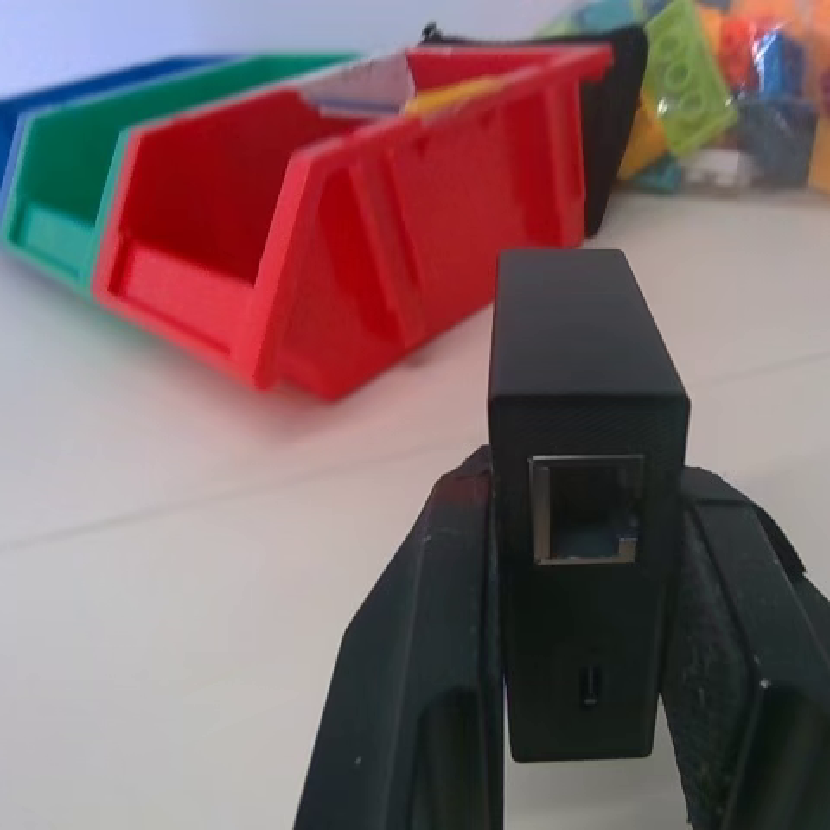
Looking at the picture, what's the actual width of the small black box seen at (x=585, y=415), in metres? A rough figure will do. Roughly 0.02 metres.
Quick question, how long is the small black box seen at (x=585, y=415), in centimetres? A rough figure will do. Roughly 7 centimetres.
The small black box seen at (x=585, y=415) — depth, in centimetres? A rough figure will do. Roughly 7 centimetres.
